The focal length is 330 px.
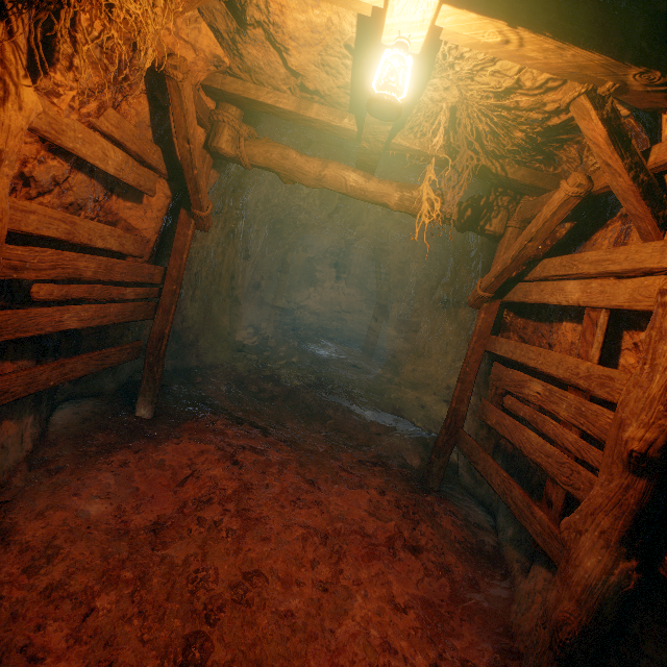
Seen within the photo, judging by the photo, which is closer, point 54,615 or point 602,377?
point 54,615

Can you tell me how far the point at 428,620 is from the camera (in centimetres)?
275

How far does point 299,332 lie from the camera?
50.2ft

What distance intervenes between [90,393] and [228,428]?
2002 millimetres

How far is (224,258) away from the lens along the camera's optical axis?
7.53 m

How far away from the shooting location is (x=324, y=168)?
4.34 metres

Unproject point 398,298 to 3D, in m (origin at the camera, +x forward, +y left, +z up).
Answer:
(11.84, -2.31, 1.24)

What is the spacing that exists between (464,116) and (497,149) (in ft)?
2.73

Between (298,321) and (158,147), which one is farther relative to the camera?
(298,321)

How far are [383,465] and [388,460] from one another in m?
0.38

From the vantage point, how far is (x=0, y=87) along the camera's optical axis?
171 centimetres

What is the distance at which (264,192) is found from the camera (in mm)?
9039

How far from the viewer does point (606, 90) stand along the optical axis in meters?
2.34

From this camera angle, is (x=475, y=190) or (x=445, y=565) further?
(x=475, y=190)

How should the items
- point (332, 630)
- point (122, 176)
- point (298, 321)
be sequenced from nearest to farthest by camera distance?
point (332, 630)
point (122, 176)
point (298, 321)

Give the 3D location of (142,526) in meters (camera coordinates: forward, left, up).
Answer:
(2.91, 1.67, -1.69)

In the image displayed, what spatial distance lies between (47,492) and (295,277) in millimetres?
14390

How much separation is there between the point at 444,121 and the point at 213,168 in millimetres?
3423

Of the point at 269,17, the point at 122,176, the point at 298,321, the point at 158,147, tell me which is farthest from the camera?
the point at 298,321

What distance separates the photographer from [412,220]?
7.89m

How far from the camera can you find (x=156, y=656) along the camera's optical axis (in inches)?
77.9

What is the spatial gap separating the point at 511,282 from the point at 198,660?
4.83 meters

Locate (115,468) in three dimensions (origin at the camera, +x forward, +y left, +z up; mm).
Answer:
(3438, 2250, -1391)
